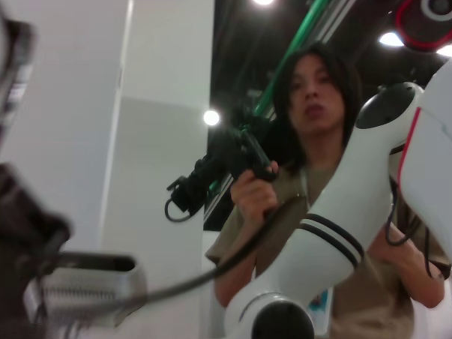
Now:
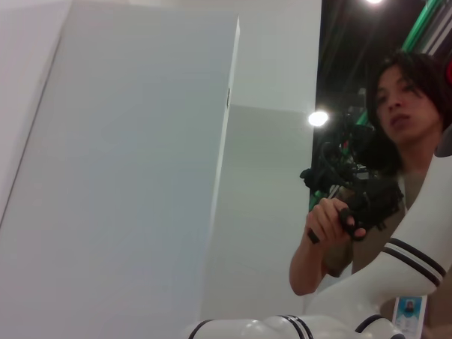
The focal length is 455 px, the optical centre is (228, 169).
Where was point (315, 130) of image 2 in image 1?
[209, 128]
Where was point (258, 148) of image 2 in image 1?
[153, 143]
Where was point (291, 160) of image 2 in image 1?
[187, 156]
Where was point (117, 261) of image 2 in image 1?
out of view
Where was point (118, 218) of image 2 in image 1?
out of view
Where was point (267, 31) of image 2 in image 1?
[160, 22]
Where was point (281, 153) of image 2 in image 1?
[176, 148]
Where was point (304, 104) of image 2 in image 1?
[199, 100]
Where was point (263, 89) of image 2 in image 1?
[156, 82]
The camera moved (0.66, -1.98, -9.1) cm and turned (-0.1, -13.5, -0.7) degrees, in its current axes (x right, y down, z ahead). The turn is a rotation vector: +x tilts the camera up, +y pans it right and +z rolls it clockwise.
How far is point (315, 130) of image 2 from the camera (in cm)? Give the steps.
Same point in image 1: (209, 128)
Lens distortion: small
With the camera's turn undone = (209, 128) rotated by (0.1, 13.5, 0.7) degrees = (318, 127)
Parallax in x = 318 - 315 = 3 px, too small to triangulate
Depth ≈ 218.5 cm
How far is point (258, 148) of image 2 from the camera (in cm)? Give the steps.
Same point in image 1: (153, 143)
Lens distortion: small
With the camera's turn undone = (153, 143) rotated by (0.1, 13.5, 0.7) degrees = (261, 142)
Parallax in y = 142 - 148 = -6 px, too small to triangulate
Depth ≈ 213.7 cm
